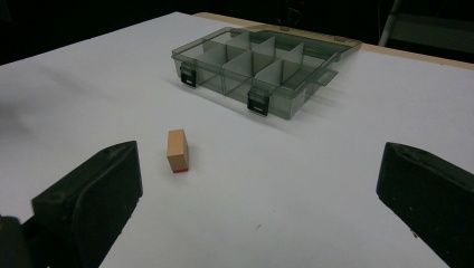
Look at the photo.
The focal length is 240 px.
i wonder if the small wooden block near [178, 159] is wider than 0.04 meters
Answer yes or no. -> No
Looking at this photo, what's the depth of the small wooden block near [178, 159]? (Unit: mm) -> 219 millimeters
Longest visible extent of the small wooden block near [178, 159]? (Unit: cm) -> 4.1 centimeters
